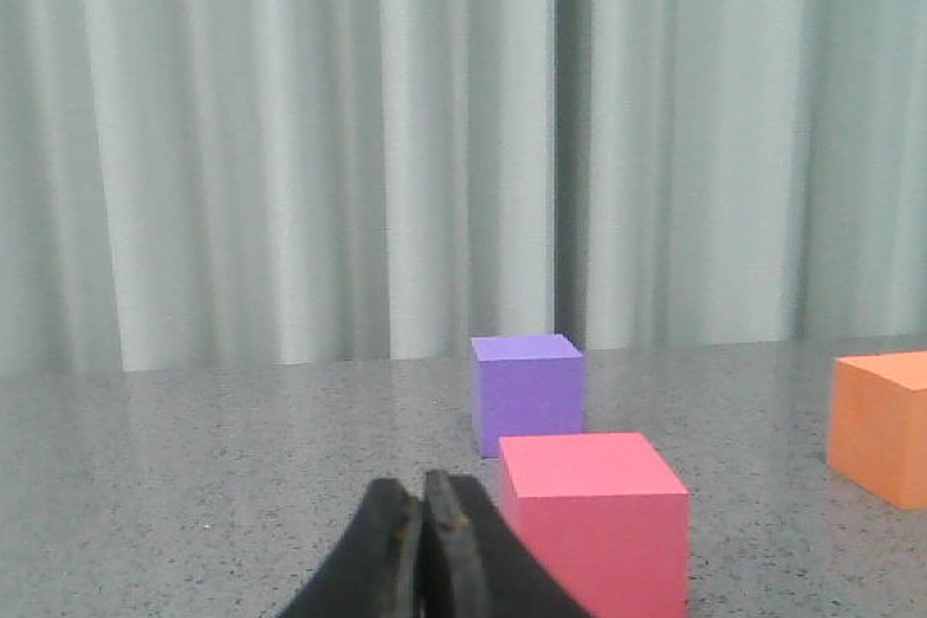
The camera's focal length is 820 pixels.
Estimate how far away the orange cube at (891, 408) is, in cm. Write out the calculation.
Physical span ≈ 8.0 cm
Edges: (891, 353), (891, 502)
Span in pixels = 502 - 353 = 149 px
Distance from the camera = focal length × physical span / span in pixels = 820 × 8.0 / 149 = 44.0 cm
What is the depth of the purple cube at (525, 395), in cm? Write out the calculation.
Physical span ≈ 6.5 cm
Edges: (472, 395), (583, 395)
Span in pixels = 583 - 472 = 111 px
Distance from the camera = focal length × physical span / span in pixels = 820 × 6.5 / 111 = 48.0 cm
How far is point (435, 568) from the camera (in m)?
0.10
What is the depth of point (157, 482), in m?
0.47
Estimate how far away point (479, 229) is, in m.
0.73
